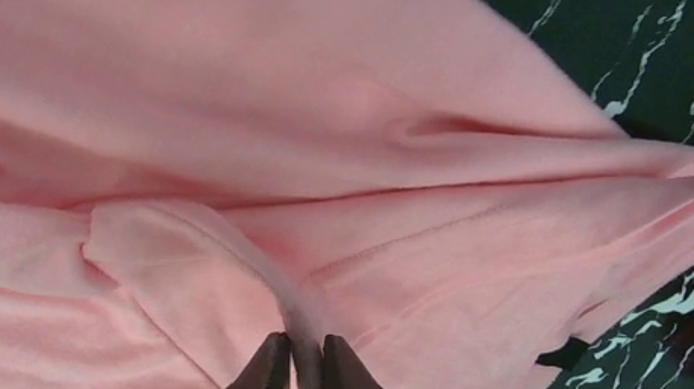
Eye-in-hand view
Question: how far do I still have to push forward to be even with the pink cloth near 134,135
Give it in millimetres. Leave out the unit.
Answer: 29

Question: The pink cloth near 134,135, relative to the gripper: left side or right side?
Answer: left

